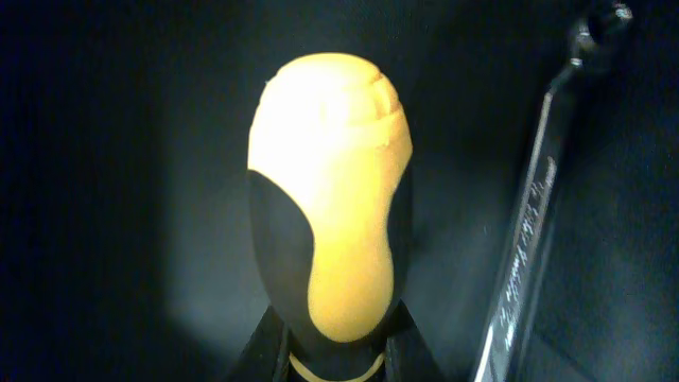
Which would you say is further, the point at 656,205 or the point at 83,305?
the point at 83,305

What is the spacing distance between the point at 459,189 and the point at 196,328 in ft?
0.35

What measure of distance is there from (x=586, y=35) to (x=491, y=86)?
0.03 meters

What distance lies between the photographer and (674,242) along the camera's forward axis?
8.6cm

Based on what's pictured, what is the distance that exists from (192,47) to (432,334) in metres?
0.13

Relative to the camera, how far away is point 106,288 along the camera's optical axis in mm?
119

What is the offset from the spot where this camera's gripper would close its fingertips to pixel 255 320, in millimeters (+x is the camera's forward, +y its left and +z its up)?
(31, 30, -13)

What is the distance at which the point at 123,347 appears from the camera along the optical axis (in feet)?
0.41

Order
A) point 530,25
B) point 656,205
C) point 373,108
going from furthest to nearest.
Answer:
point 530,25 > point 656,205 > point 373,108

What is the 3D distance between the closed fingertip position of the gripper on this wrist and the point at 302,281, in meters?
0.04

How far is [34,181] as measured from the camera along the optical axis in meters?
0.11

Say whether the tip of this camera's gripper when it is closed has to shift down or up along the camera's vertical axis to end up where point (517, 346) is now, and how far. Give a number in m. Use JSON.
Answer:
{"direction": "down", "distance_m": 0.026}

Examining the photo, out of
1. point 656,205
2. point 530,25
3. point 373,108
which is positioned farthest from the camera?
point 530,25

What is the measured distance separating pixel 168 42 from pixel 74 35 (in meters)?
0.03

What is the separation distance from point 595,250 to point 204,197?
0.13m

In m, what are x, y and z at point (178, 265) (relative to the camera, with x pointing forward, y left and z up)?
(0.119, 0.055, -0.026)

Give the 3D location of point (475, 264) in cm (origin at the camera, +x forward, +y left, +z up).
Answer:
(12.7, -5.2, -2.8)

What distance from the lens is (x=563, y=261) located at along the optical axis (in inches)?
4.69

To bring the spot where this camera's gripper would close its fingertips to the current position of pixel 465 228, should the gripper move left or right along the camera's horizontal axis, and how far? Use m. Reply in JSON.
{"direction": "right", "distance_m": 0.047}

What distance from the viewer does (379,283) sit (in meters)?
0.07

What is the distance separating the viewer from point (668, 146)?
0.09m

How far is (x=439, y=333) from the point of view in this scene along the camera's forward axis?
0.13 m

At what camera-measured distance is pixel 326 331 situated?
68mm

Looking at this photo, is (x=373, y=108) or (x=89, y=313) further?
(x=89, y=313)

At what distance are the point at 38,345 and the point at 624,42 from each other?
0.698ft

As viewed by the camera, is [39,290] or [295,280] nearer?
[295,280]

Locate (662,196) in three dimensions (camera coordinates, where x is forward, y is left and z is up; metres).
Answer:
(0.089, -0.085, -0.002)
